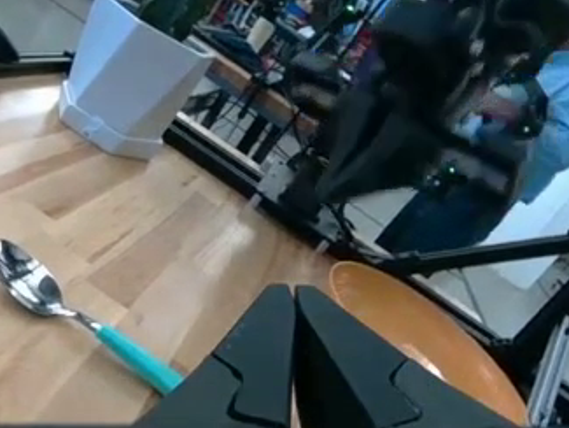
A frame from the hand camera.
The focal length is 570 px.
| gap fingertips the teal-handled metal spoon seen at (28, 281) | 290 mm |
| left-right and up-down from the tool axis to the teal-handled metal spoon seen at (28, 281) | 150 mm left; 105 mm down |
